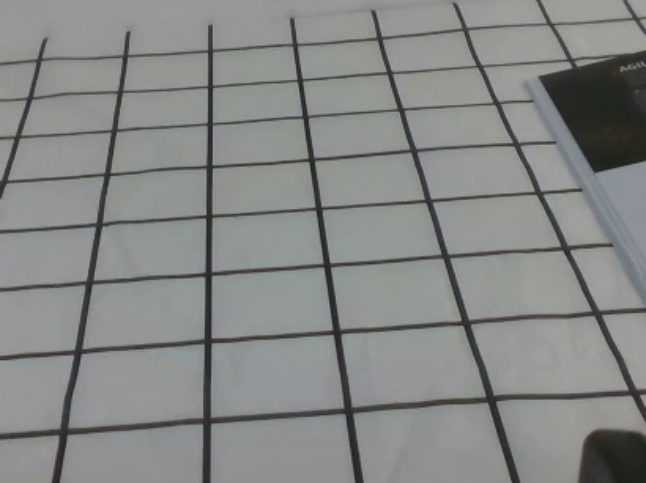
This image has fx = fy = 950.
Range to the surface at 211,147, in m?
Roughly 0.409 m from the viewpoint.
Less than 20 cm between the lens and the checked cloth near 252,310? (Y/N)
N
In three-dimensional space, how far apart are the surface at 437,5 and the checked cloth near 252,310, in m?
0.227 m
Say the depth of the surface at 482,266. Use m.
Estimated at 0.354 m.
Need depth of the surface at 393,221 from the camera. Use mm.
That's 373 mm.
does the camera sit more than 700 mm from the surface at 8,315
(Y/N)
N
